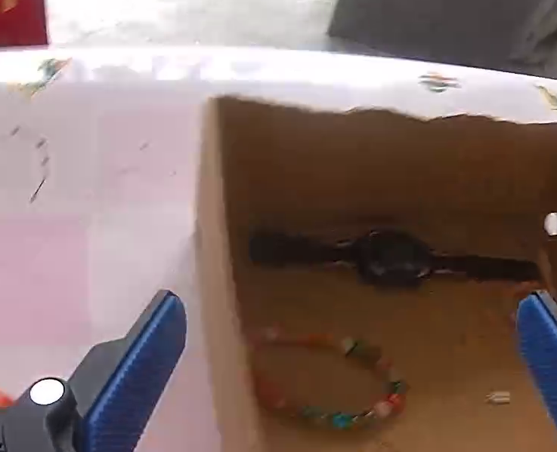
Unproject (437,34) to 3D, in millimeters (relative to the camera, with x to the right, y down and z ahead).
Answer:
(482, -589, 1285)

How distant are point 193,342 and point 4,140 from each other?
202mm

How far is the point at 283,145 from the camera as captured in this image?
0.853 ft

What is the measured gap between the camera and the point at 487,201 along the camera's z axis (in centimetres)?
31.9

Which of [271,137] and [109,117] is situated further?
[109,117]

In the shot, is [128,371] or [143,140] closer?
[128,371]

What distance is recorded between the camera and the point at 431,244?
1.019 ft

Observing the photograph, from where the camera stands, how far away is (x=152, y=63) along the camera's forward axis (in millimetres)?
375

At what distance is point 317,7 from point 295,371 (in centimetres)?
141.9

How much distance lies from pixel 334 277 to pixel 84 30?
1147mm

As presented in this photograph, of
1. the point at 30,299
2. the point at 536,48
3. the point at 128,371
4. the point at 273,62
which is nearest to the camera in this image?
the point at 128,371

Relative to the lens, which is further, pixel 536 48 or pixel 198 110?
pixel 536 48

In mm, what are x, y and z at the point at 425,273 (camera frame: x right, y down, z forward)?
(95, 32, 295)

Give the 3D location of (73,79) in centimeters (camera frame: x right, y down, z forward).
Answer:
(-17.3, -11.5, 34.6)

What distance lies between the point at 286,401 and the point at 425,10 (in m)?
1.295

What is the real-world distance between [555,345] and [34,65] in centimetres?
41.0

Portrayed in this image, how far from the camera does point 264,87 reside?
0.387m

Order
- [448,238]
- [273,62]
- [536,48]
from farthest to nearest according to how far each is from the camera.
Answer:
[536,48]
[273,62]
[448,238]

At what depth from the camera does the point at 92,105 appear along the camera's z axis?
1.093 ft

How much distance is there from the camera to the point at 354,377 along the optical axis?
25.4cm

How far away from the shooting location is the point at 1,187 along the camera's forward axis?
0.907 feet

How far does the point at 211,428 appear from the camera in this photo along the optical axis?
225 mm

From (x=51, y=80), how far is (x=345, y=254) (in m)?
0.272
